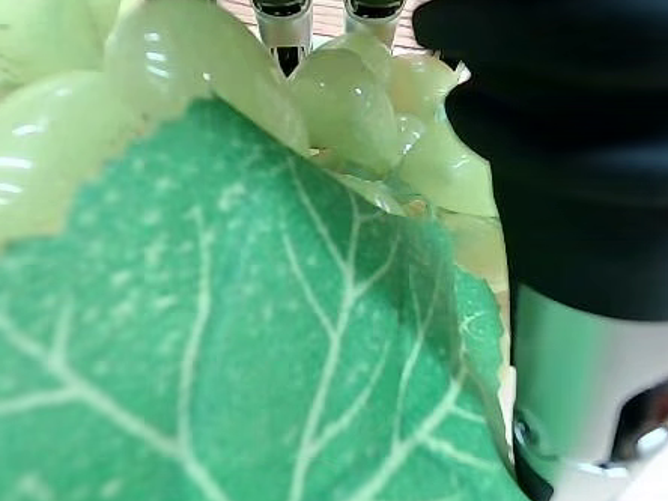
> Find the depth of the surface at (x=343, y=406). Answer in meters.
About 0.067 m
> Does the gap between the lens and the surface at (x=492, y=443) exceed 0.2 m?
No
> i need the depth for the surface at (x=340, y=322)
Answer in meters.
About 0.071 m
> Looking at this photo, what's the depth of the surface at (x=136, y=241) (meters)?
About 0.065 m
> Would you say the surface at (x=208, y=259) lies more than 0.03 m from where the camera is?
Yes
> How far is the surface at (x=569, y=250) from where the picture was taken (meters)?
About 0.061 m
